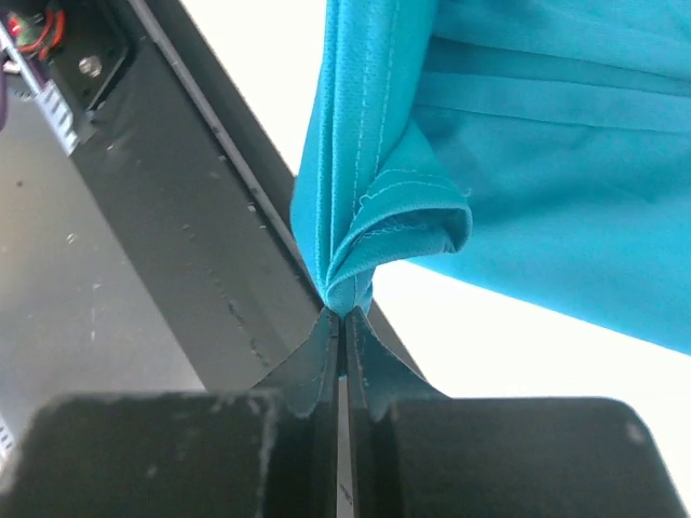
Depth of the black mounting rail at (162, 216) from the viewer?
313 millimetres
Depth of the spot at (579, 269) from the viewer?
210 millimetres
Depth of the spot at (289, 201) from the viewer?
272 millimetres
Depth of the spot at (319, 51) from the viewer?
243 millimetres
